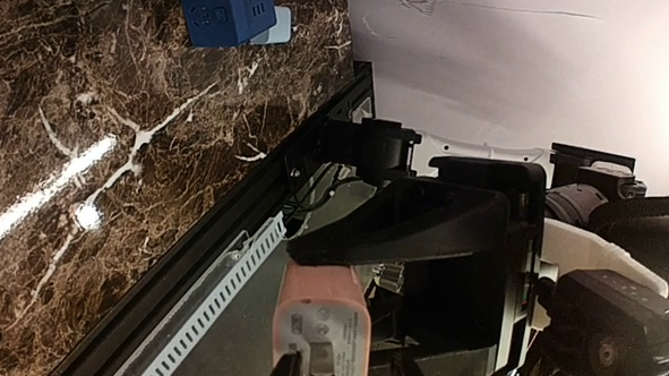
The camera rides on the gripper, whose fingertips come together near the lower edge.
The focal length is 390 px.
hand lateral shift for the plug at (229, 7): Left 94 mm.
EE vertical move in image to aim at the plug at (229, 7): Up.
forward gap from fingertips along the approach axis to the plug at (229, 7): 249 mm.
